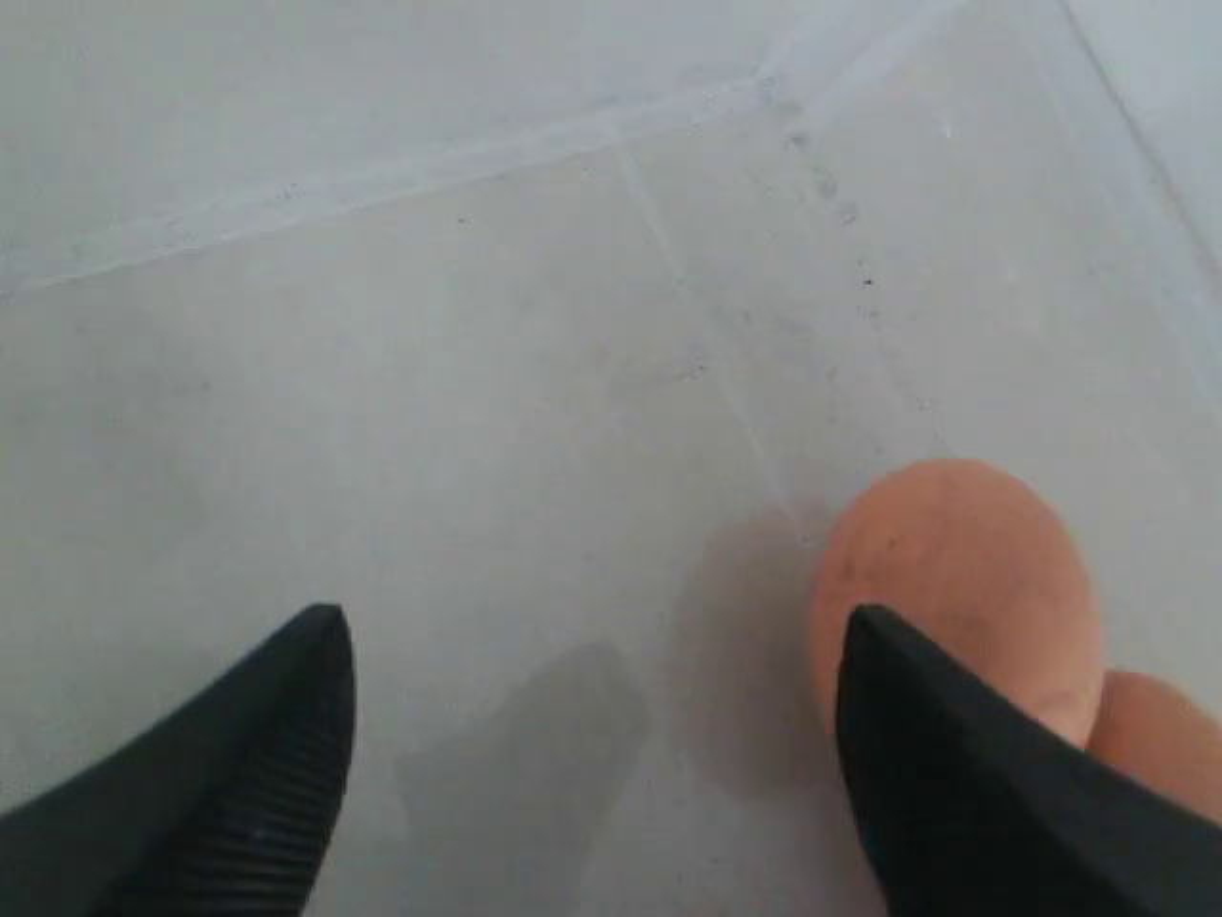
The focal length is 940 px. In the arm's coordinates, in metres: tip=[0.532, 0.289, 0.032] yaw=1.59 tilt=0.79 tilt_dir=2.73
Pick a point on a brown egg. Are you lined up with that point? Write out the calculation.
Brown egg: at (1152, 734)
Spot straight below the gripper: (508, 688)
Gap right in the picture ≈ 0.087 m
Gap up in the picture ≈ -0.007 m
Picture right, in the arm's axes = (cos(yaw), sin(yaw)) = (cos(1.59), sin(1.59)) = (-0.019, 1.000)
Picture up, in the arm's axes = (-sin(yaw), cos(yaw)) = (-1.000, -0.019)
Move = gap right × picture right + gap up × picture up = 0.087 × (-0.019, 1.000) + (-0.007) × (-1.000, -0.019) = (0.005, 0.087) m
Target = tip + move = (0.532, 0.289) + (0.005, 0.087) = (0.537, 0.376) m
Length of the move = √(0.005² + 0.087²) = 0.087 m
Lined up (within 0.02 m)? 0.087 ≥ 0.02, so no
